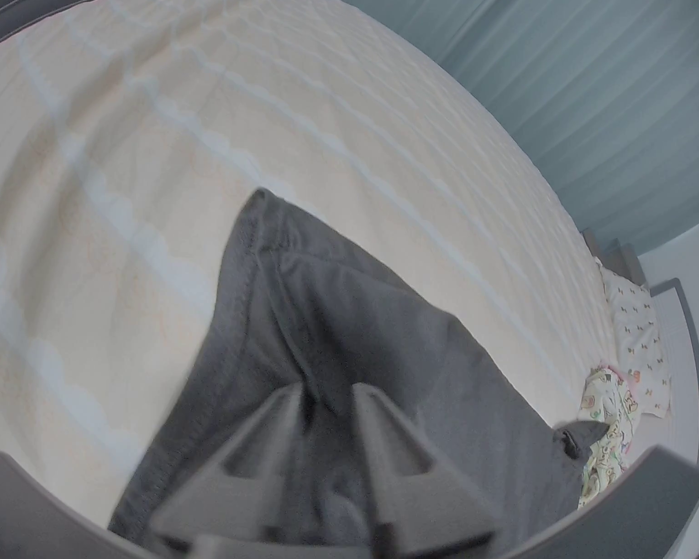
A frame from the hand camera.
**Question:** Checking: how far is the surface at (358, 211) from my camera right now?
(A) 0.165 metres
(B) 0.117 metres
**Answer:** A

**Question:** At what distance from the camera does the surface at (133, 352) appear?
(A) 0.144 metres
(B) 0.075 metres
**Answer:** B

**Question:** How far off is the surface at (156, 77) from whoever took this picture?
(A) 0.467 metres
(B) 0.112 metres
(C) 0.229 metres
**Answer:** B

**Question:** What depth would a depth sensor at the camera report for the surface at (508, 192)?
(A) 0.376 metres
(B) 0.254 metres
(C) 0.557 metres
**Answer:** A

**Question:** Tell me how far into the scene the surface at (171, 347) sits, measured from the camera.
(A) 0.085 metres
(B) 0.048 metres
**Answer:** A

